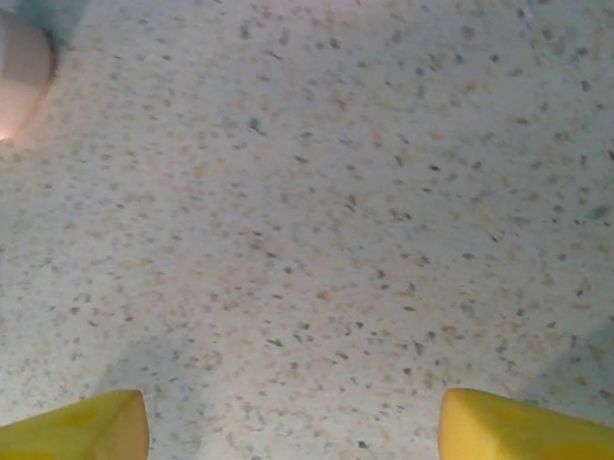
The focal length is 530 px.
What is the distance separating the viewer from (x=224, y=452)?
173mm

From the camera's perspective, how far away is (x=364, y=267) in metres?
0.149

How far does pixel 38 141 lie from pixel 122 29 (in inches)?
2.58

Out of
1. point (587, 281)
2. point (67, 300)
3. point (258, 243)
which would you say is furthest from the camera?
point (67, 300)

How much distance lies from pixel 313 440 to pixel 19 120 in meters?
0.180

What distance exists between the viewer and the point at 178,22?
186mm

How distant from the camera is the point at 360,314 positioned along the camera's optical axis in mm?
150

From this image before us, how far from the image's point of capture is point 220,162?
0.574 feet

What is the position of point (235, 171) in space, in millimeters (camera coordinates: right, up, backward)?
(-23, 19, -172)

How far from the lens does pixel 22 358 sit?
0.229 m

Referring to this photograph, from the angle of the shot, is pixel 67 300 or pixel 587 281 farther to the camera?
pixel 67 300

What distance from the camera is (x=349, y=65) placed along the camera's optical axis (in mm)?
152

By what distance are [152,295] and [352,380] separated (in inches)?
3.19

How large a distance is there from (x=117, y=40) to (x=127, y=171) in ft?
0.172

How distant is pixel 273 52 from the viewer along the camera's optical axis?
0.542ft

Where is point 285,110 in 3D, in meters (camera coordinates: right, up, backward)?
(-0.007, 0.037, -0.163)
